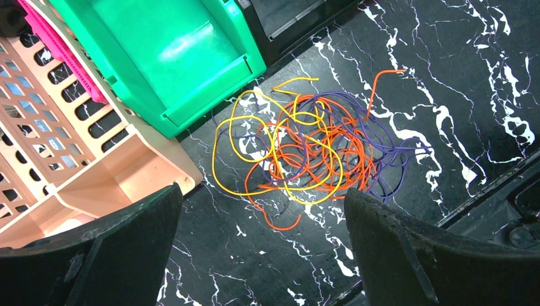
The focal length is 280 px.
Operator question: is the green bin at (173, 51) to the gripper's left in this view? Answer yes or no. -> yes
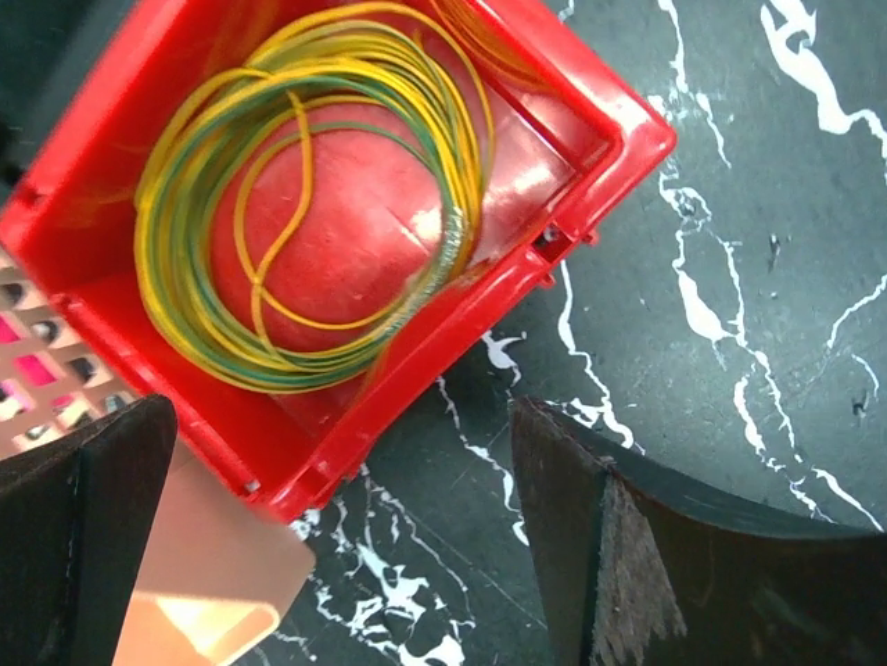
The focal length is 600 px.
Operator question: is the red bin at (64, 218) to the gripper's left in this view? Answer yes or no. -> yes
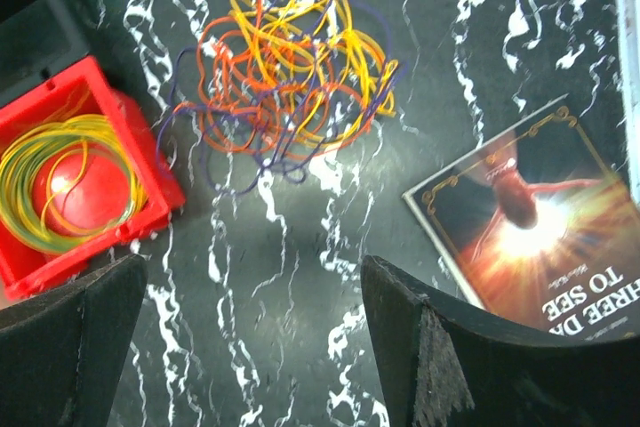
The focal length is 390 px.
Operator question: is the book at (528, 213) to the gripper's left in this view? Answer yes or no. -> no
